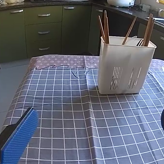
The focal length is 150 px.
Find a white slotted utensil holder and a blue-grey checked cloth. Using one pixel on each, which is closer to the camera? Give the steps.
White slotted utensil holder: at (126, 66), depth ~ 38.8 cm
Blue-grey checked cloth: at (100, 152), depth ~ 26.9 cm
Depths: 26.9 < 38.8
Closer: blue-grey checked cloth
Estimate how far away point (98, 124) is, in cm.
33.6
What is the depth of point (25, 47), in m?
1.701
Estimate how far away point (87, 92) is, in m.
0.434
